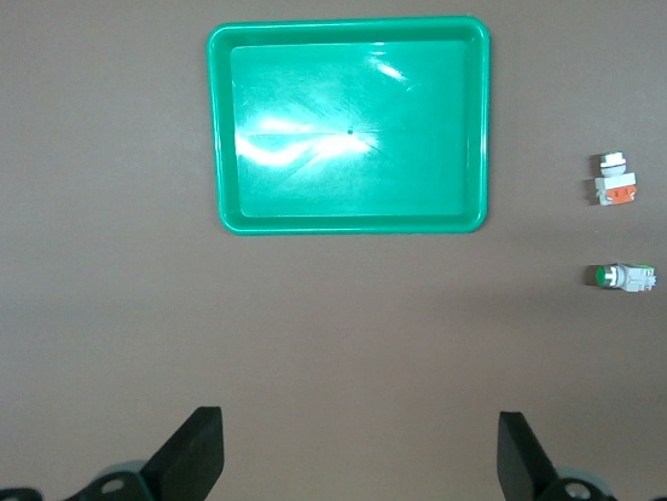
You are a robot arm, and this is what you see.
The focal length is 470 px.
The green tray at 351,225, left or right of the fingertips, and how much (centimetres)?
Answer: 4.0 centimetres to the left
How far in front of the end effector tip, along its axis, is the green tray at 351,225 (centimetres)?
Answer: ~43.7 centimetres
